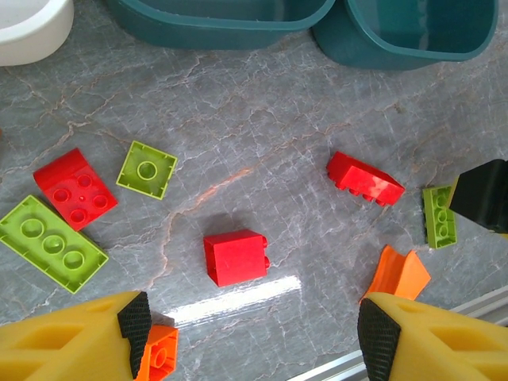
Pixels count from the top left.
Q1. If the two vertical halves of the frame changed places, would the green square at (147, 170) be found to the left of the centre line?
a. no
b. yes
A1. a. no

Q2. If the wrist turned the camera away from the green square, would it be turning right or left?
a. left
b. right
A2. b. right

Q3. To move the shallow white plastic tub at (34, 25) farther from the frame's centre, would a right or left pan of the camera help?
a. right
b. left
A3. a. right

